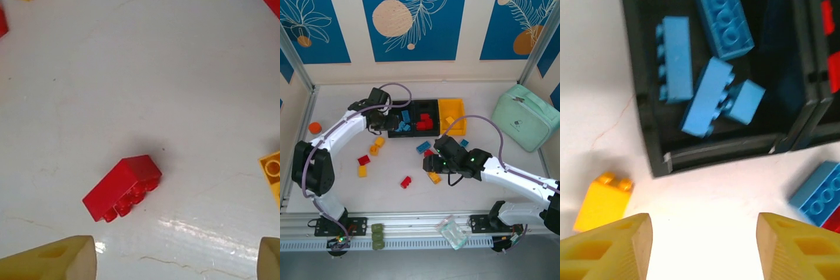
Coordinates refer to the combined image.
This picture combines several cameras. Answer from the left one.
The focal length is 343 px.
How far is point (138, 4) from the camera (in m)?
0.25
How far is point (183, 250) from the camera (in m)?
0.24
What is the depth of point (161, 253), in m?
0.25
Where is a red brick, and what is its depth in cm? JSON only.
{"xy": [123, 188], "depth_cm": 22.3}
